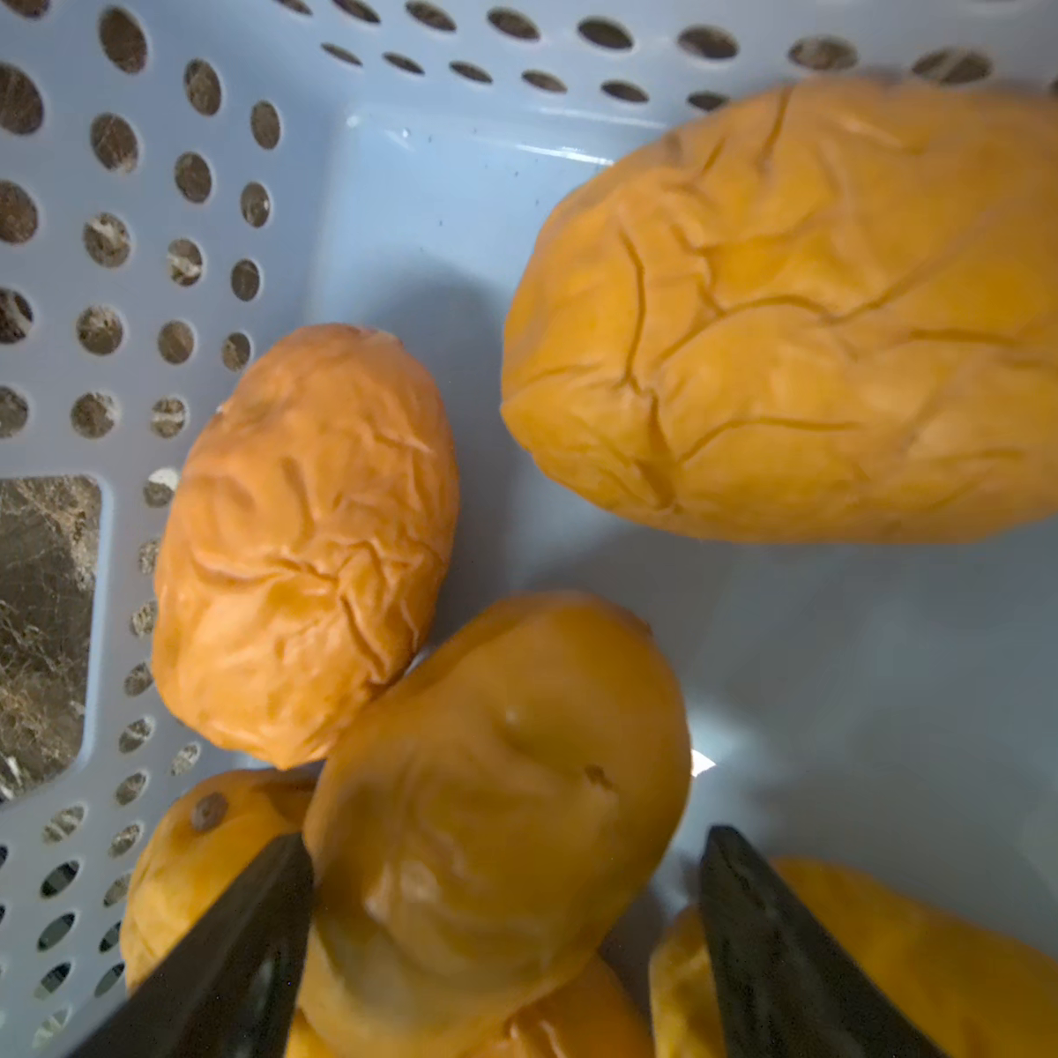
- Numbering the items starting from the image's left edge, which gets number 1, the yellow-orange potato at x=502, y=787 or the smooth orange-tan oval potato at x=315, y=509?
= the smooth orange-tan oval potato
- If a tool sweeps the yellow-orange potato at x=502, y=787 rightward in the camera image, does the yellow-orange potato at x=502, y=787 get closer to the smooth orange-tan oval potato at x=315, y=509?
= no
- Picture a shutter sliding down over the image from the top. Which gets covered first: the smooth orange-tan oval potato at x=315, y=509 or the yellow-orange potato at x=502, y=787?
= the smooth orange-tan oval potato
